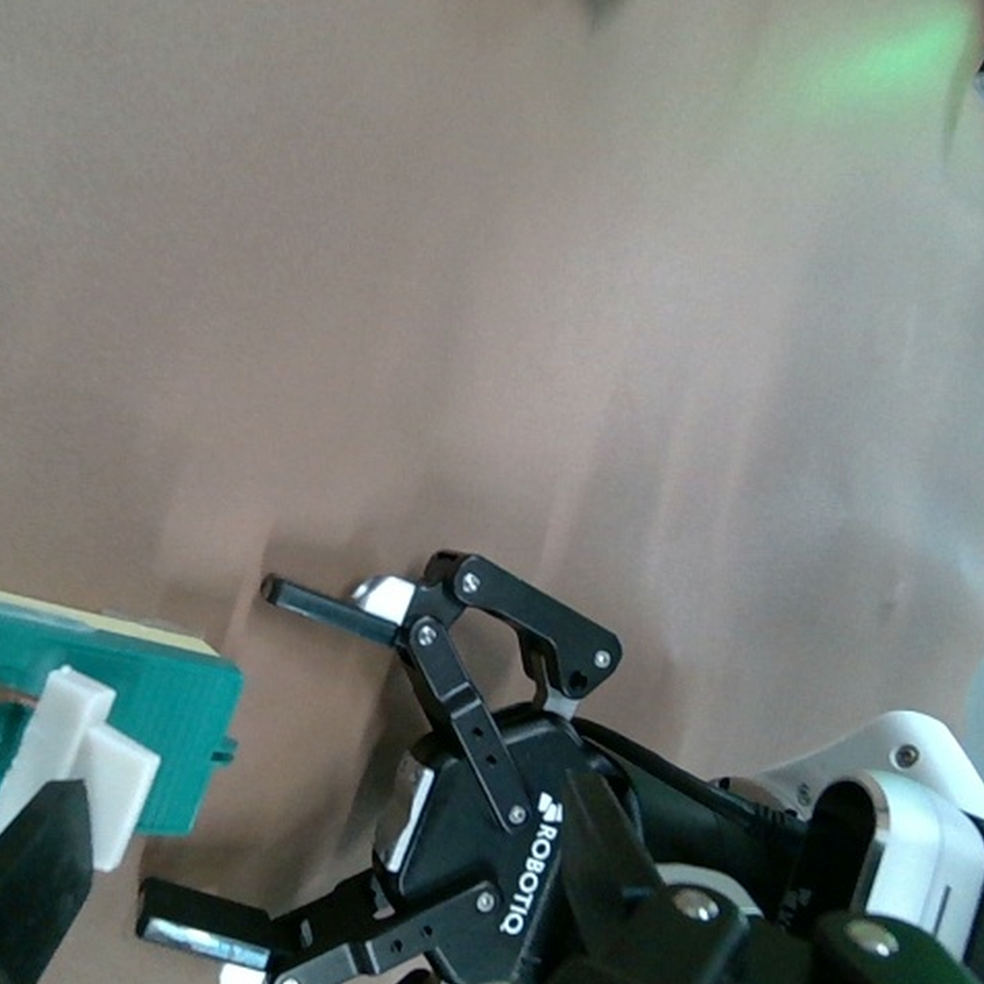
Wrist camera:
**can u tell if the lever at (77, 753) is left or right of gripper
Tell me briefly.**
Relative to the end effector, the lever at (77, 753) falls on the left.

